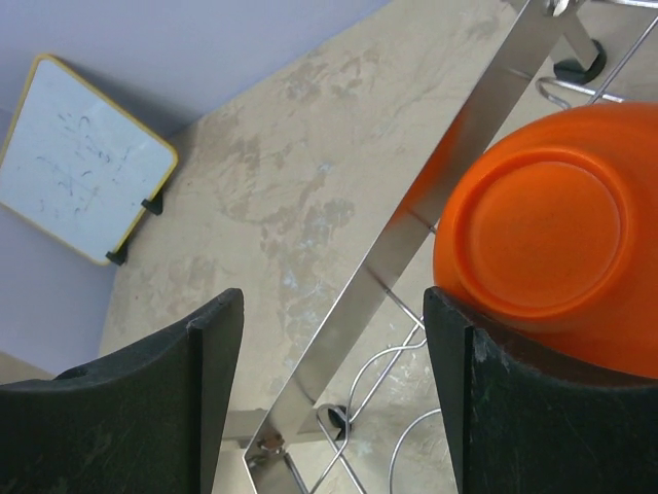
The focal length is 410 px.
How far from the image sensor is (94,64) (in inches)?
20.42

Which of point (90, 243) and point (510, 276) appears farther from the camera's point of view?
point (90, 243)

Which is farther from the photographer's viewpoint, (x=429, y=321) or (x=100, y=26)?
(x=100, y=26)

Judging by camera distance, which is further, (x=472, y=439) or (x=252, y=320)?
(x=252, y=320)

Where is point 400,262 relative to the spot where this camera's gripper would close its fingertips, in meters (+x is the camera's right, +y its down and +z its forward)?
(0.033, -0.011, 0.052)

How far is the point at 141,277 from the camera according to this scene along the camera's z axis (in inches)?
25.05

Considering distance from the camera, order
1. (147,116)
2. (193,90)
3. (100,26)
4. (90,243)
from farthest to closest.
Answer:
(90,243) > (147,116) > (193,90) > (100,26)

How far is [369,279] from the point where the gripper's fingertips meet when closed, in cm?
5.2

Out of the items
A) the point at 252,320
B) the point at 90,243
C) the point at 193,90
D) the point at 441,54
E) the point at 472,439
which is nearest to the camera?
the point at 472,439

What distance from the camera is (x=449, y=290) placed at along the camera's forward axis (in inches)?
5.16

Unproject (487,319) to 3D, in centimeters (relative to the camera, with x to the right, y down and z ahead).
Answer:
(4.0, 1.8, 10.7)

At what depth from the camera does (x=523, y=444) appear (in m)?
0.071

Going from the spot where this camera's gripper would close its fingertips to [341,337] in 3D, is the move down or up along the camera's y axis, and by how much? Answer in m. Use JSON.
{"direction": "down", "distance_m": 0.028}

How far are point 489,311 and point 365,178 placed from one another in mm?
216

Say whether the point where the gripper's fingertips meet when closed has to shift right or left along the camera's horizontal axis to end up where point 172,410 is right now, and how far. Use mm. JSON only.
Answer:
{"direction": "left", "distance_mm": 33}

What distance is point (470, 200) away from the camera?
0.402 ft

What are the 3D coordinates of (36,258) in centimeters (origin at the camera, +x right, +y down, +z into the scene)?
(-52.0, 1.1, 69.3)

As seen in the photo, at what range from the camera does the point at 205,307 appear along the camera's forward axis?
122 mm

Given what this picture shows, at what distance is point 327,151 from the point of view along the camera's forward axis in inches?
14.02

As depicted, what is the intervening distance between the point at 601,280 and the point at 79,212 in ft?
2.448

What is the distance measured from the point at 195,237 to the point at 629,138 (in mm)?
491

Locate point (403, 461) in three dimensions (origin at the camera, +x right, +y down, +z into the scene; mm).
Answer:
(40, 124, 237)

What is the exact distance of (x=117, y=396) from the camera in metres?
0.064

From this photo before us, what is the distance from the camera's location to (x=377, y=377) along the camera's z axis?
0.869ft

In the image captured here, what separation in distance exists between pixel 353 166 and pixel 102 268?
63.5cm

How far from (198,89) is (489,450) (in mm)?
557

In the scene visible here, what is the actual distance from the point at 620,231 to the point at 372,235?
20.9 centimetres
